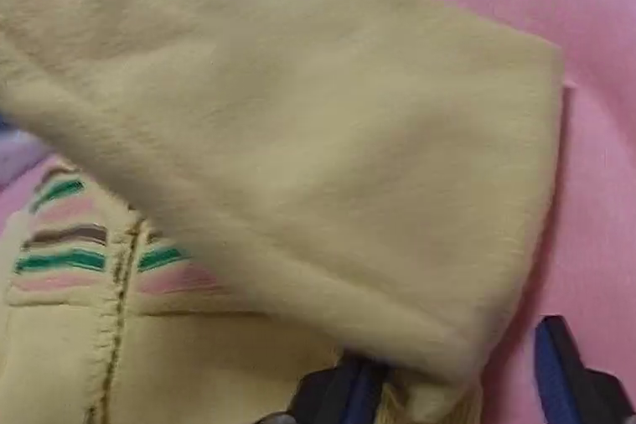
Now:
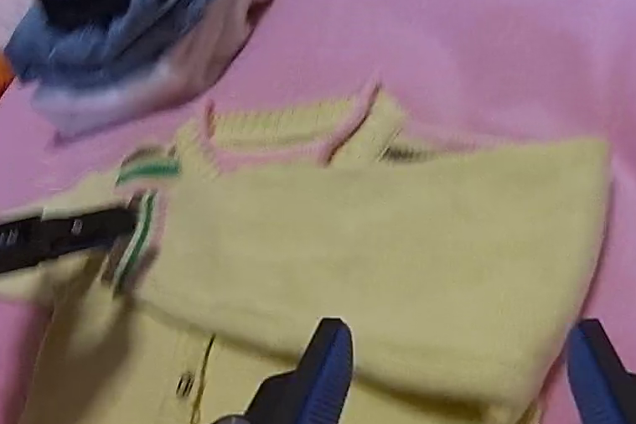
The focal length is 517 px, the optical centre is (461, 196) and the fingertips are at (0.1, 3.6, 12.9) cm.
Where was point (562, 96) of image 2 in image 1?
[475, 10]
